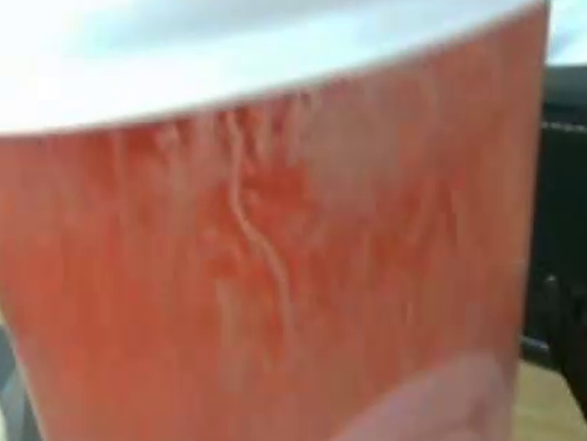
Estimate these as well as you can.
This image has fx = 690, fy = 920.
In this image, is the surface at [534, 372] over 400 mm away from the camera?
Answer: no
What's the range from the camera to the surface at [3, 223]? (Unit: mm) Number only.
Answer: 85
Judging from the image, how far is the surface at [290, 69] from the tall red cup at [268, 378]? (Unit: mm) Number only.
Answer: 32
